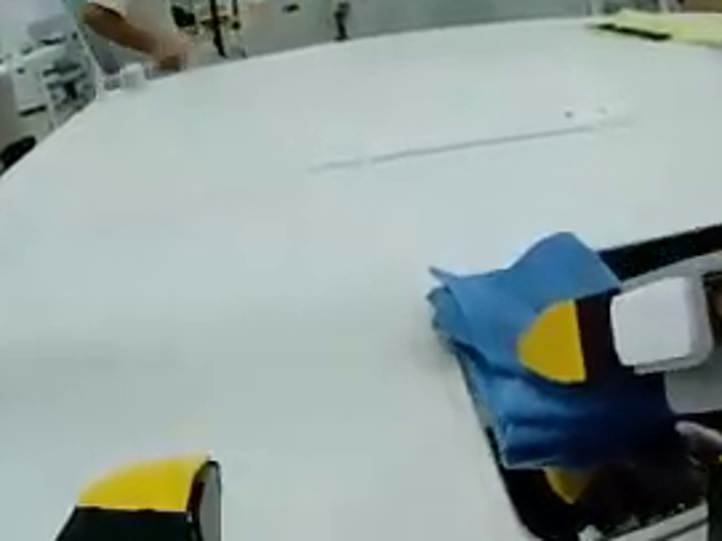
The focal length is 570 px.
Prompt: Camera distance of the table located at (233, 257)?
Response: Maybe 14.3in.

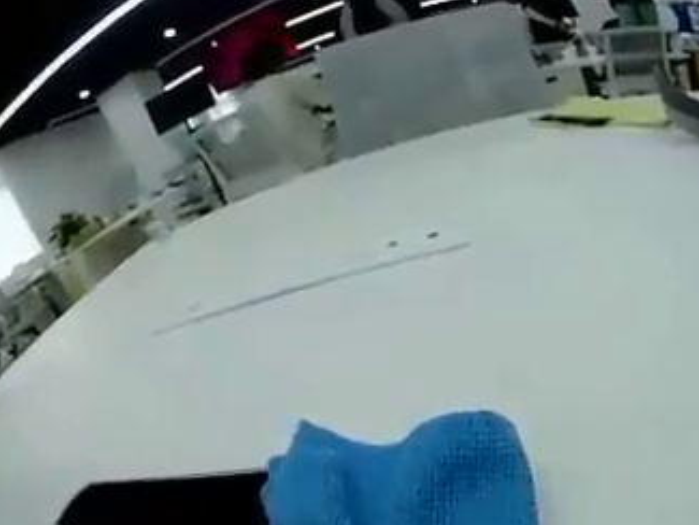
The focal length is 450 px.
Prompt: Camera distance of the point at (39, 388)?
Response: Maybe 16.8in.

